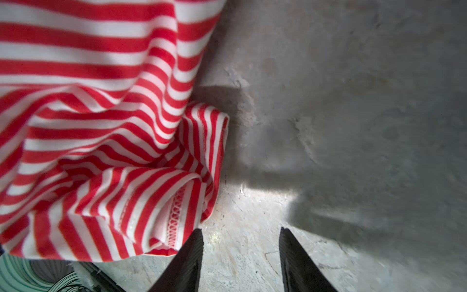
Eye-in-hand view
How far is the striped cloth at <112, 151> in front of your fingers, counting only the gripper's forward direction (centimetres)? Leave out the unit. 2.8
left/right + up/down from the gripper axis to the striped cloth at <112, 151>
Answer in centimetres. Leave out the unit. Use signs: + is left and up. +7.9, +3.8
